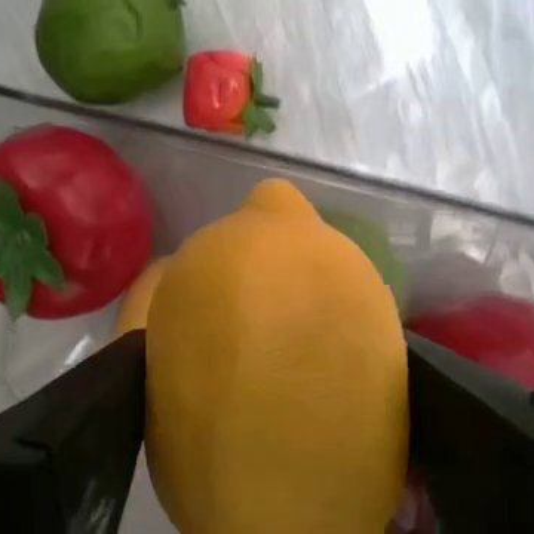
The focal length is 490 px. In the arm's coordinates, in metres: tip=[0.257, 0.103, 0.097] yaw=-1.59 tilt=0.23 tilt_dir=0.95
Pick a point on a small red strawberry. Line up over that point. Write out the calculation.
Small red strawberry: pixel (221, 92)
Going straight down, the gripper lands at: (273, 353)
Error right in the image ≈ -0.025 m
Error up in the image ≈ 0.065 m
Image right, in the arm's axes = (cos(yaw), sin(yaw)) = (cos(-1.59), sin(-1.59)) = (-0.019, -1.000)
Image up, in the arm's axes = (-sin(yaw), cos(yaw)) = (1.000, -0.019)
Move = error right * image right + error up * image up = -0.025 * (-0.019, -1.000) + 0.065 * (1.000, -0.019) = (0.065, 0.024) m
Target = tip + move = (0.257, 0.103) + (0.065, 0.024) = (0.322, 0.127) m
Distance to move = sqrt(0.065^2 + 0.024^2) = 0.069 m
Lined up before the move (within 0.02 m)? 0.069 >= 0.02, so no
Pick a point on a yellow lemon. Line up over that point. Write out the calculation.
Yellow lemon: pixel (278, 373)
Going straight down, the gripper lands at: (273, 353)
Error right in the image ≈ 0.004 m
Error up in the image ≈ 0.008 m, after correcting for the viewing angle (in raw pixels, the point is below the landing spot)
Image right, in the arm's axes = (cos(yaw), sin(yaw)) = (cos(-1.59), sin(-1.59)) = (-0.019, -1.000)
Image up, in the arm's axes = (-sin(yaw), cos(yaw)) = (1.000, -0.019)
Move = error right * image right + error up * image up = 0.004 * (-0.019, -1.000) + 0.008 * (1.000, -0.019) = (0.008, -0.004) m
Target = tip + move = (0.257, 0.103) + (0.008, -0.004) = (0.265, 0.099) m
Distance to move = sqrt(0.008^2 + (-0.004)^2) = 0.009 m
Lined up before the move (within 0.02 m)? 0.009 < 0.02, so yes
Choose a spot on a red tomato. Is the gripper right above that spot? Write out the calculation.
Red tomato: pixel (48, 215)
Going straight down, the gripper lands at: (273, 353)
Error right in the image ≈ -0.072 m
Error up in the image ≈ 0.026 m
Image right, in the arm's axes = (cos(yaw), sin(yaw)) = (cos(-1.59), sin(-1.59)) = (-0.019, -1.000)
Image up, in the arm's axes = (-sin(yaw), cos(yaw)) = (1.000, -0.019)
Move = error right * image right + error up * image up = -0.072 * (-0.019, -1.000) + 0.026 * (1.000, -0.019) = (0.027, 0.072) m
Target = tip + move = (0.257, 0.103) + (0.027, 0.072) = (0.284, 0.175) m
Distance to move = sqrt(0.027^2 + 0.072^2) = 0.077 m
Lined up (within 0.02 m)? 0.077 >= 0.02, so no
